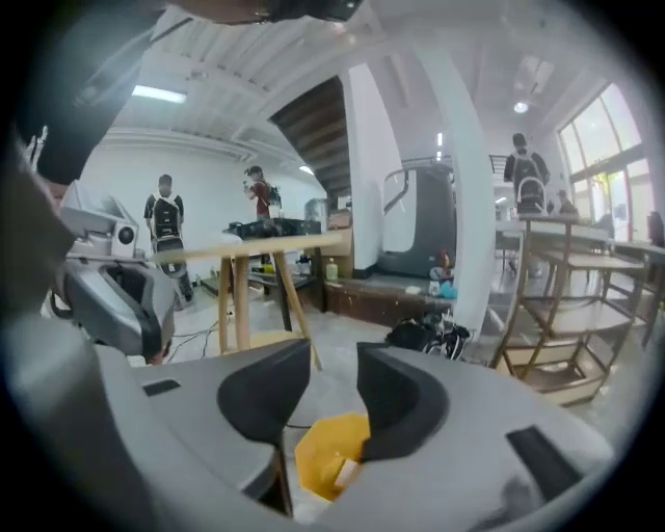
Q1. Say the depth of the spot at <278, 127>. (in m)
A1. Estimated at 2.08 m.

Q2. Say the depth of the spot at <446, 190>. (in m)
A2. Estimated at 1.11 m.

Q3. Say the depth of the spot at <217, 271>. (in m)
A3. Estimated at 2.71 m.

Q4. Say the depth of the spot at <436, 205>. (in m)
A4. Estimated at 1.18 m.

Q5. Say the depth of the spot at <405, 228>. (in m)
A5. Estimated at 1.37 m.

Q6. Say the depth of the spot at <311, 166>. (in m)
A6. Estimated at 2.81 m.

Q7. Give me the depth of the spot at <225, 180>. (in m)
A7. Approximately 2.67 m.

